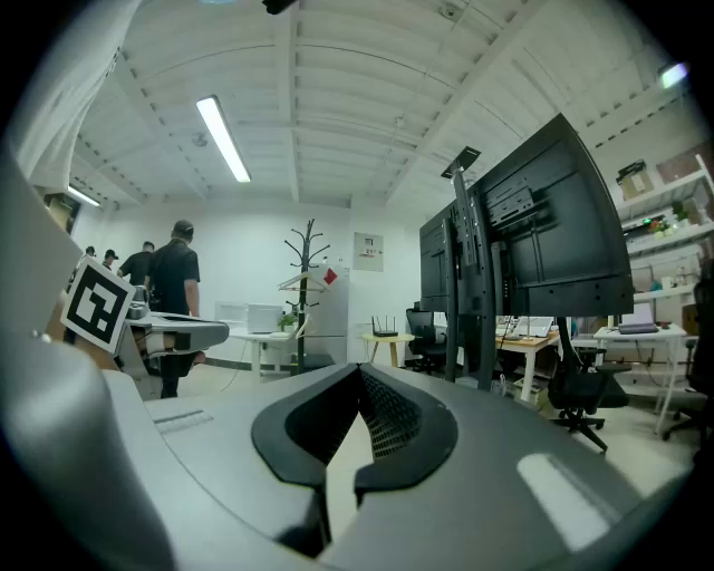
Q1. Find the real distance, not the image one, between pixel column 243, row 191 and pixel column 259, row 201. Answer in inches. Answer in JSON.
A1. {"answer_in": 16}

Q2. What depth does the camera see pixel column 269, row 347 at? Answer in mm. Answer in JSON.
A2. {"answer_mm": 2124}

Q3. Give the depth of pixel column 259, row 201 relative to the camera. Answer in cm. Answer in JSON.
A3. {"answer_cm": 244}

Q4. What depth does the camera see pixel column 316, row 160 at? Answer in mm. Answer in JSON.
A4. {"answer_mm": 1945}

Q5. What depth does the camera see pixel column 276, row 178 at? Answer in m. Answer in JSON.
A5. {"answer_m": 2.24}

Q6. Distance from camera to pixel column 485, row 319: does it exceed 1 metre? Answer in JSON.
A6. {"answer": false}

